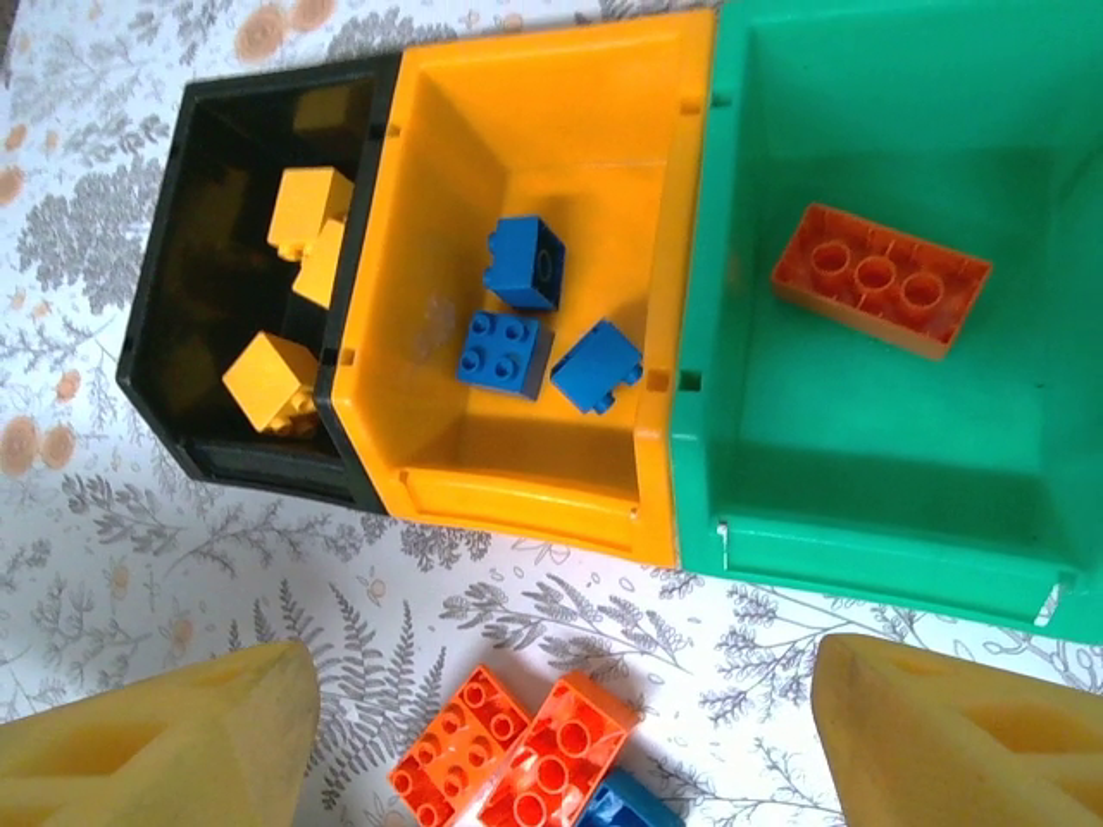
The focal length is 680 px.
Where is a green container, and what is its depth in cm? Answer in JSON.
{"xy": [852, 466], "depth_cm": 24.2}
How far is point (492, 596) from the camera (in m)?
0.290
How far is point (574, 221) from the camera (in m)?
0.302
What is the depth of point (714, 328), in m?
0.192
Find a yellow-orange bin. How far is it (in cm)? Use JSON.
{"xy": [569, 128], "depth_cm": 27.3}
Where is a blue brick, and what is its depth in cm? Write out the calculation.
Position in the image: (523, 276)
Edge pixels: (524, 217), (524, 309)
Apparent size = 309 - 217 = 92 px
Real size ≈ 3.8 cm
Depth = focal length · real size / apparent size = 680 · 3.8 / 92 = 28.1 cm
